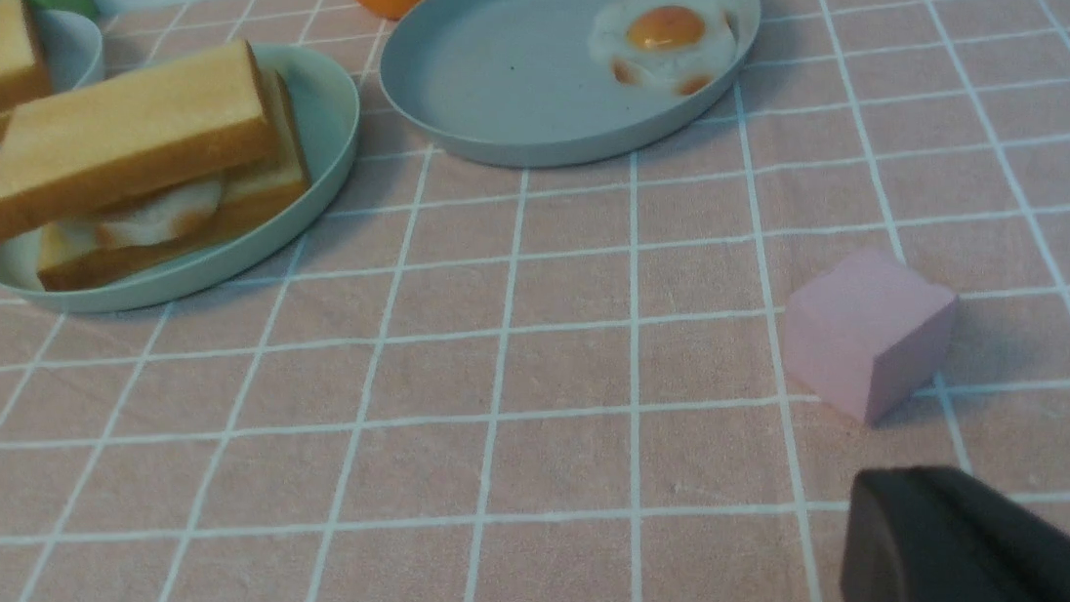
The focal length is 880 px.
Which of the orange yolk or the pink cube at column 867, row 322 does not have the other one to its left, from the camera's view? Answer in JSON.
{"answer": "the orange yolk"}
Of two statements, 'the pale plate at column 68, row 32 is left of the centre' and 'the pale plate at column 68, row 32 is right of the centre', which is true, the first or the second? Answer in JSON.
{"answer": "the first"}
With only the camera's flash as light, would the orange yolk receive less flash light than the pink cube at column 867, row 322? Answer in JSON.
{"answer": "yes"}
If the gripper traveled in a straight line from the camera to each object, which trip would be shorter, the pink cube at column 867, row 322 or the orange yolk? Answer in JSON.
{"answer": "the pink cube"}
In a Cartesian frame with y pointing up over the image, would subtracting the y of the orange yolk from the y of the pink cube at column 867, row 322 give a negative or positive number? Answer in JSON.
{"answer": "negative"}
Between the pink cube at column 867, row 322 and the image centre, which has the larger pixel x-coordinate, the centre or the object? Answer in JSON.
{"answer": "the object"}
